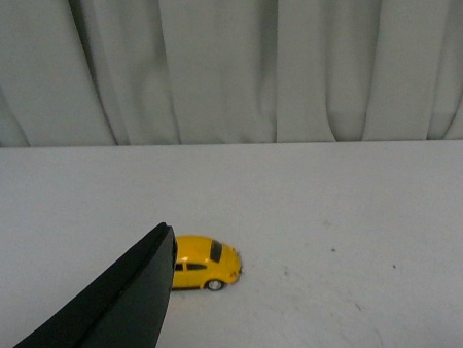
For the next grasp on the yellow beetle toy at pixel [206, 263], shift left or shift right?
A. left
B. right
A
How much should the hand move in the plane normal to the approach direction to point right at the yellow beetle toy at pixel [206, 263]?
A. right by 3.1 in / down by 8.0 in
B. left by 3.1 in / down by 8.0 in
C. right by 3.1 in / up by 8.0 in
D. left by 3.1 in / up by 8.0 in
B
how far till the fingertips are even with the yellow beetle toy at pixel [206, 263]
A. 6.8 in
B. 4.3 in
A
